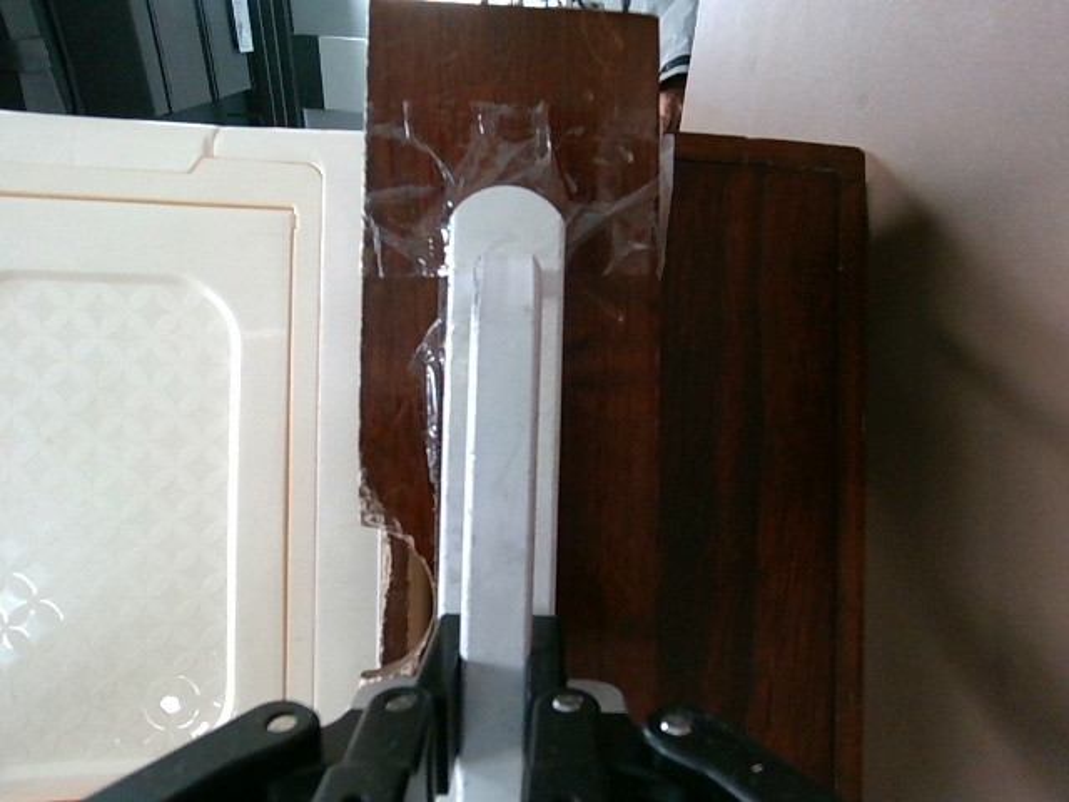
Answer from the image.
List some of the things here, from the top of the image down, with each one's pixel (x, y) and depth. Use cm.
1. dark brown wooden box: [712, 513]; 27.9 cm
2. white plastic container: [184, 547]; 26.9 cm

